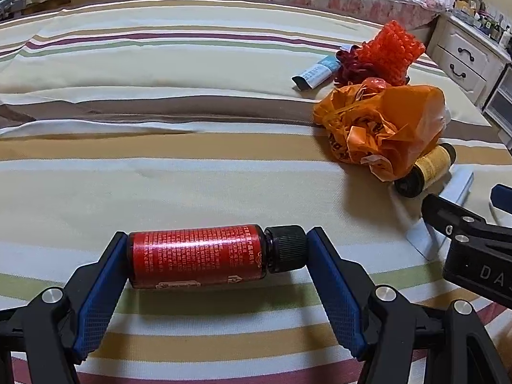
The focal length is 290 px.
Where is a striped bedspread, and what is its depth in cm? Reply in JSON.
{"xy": [48, 135], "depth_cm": 17.2}
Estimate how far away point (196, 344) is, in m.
0.102
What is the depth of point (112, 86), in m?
0.212
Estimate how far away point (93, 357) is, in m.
0.092
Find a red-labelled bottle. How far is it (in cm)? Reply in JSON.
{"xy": [218, 255], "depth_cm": 10.3}
